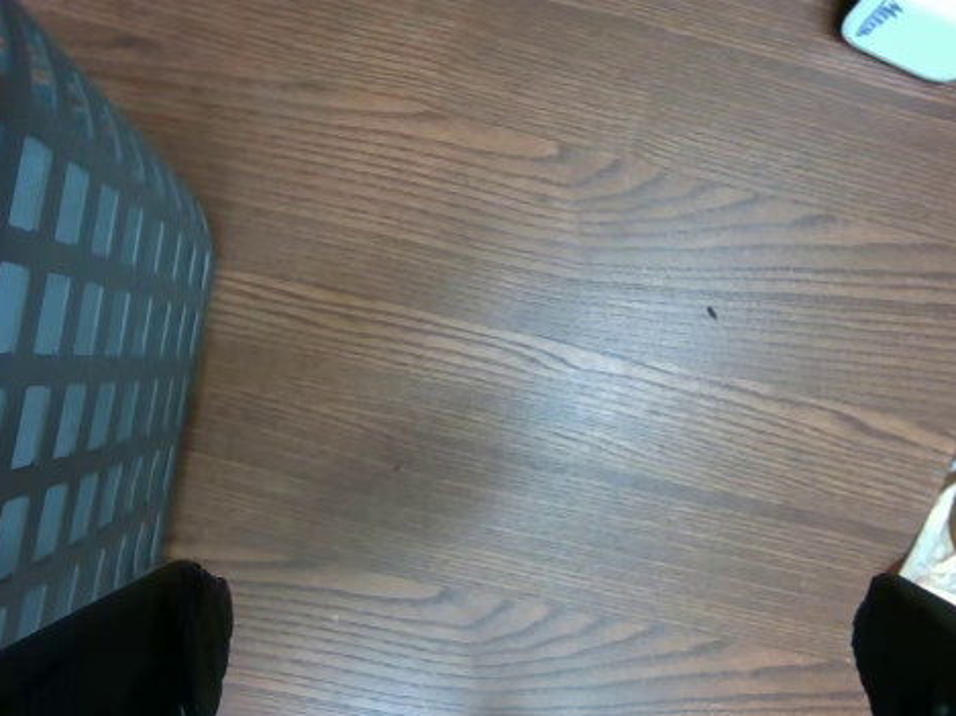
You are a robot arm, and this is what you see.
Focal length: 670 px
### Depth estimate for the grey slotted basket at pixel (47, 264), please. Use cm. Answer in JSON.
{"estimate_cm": 20.7}

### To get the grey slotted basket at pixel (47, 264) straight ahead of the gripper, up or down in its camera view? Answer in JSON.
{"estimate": "up"}

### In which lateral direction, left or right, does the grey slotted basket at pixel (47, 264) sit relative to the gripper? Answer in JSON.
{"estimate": "left"}

